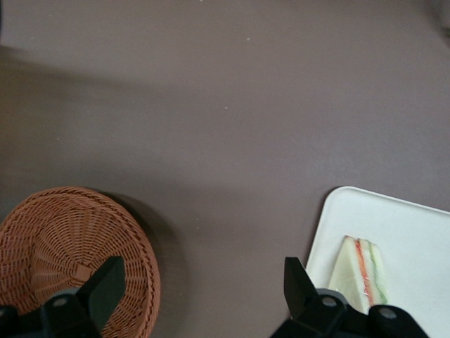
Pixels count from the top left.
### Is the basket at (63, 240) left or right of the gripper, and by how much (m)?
left 0.260

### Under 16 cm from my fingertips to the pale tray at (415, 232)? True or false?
false

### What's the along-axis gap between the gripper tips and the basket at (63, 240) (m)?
0.279

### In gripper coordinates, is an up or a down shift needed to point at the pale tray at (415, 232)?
down

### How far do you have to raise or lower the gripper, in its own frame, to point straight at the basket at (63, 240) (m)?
down 0.109

